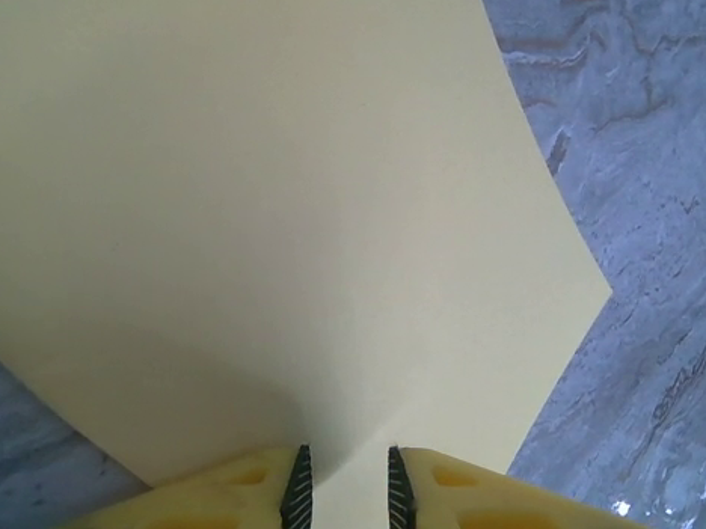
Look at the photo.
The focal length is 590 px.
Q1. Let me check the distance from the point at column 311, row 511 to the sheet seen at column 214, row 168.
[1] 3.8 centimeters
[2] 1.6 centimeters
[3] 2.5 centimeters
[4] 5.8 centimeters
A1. [4]

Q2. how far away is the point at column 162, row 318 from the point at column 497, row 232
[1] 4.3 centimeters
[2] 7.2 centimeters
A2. [2]

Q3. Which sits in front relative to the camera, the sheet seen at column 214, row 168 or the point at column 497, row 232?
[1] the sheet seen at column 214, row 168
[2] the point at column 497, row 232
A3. [1]

